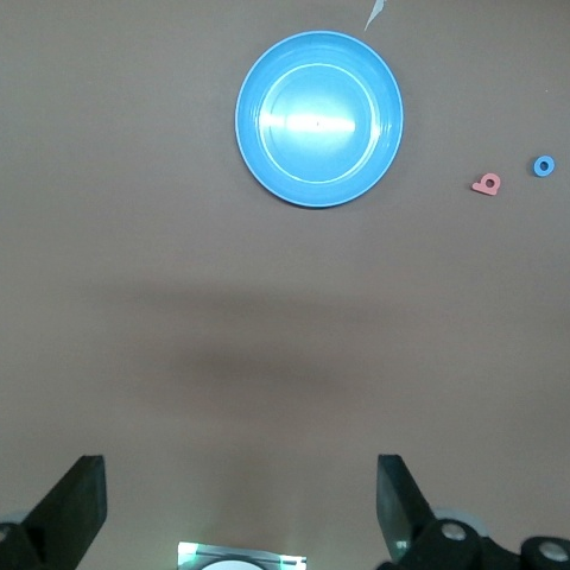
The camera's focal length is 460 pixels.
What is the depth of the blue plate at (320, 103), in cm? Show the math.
True size ≈ 19.7 cm
Edges: (258, 179), (380, 57)
Size in pixels = √((380 - 258)² + (179 - 57)²) = 173 px
Depth = focal length · true size / size in pixels = 460 · 19.7 / 173 = 52.4 cm
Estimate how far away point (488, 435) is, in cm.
65.0
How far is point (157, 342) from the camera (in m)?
0.62
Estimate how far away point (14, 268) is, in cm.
59.9
